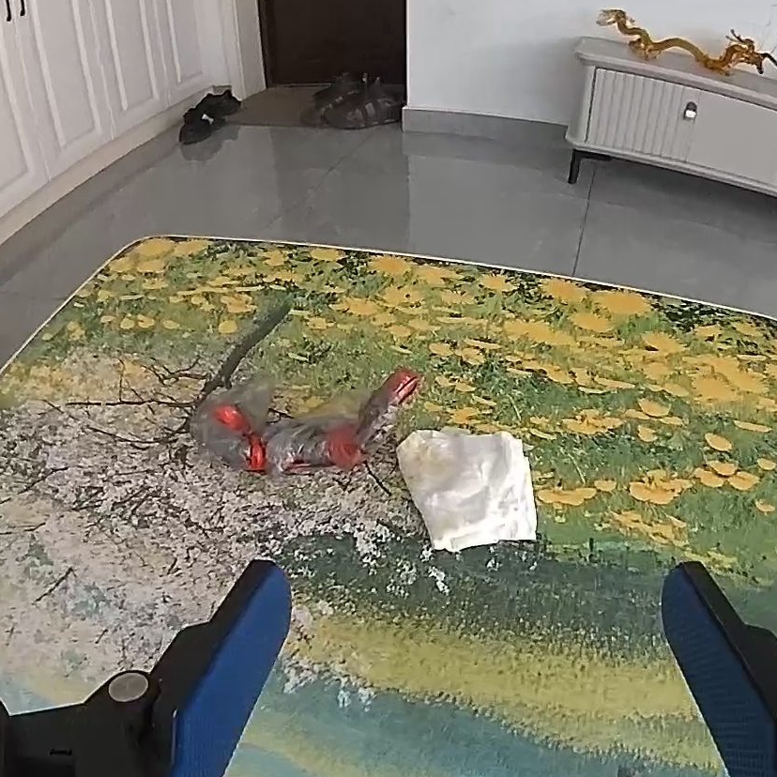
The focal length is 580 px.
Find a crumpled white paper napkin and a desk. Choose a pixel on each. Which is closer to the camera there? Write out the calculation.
Crumpled white paper napkin: at (473, 490), depth ≈ 27.4 cm
Desk: at (18, 572), depth ≈ 23.4 cm
Compare the depths: 23.4 < 27.4
Answer: desk
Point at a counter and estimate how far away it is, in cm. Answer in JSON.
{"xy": [722, 422], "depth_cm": 32.7}
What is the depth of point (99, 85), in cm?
158.5
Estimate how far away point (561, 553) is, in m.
0.27
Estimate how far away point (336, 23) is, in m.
2.14
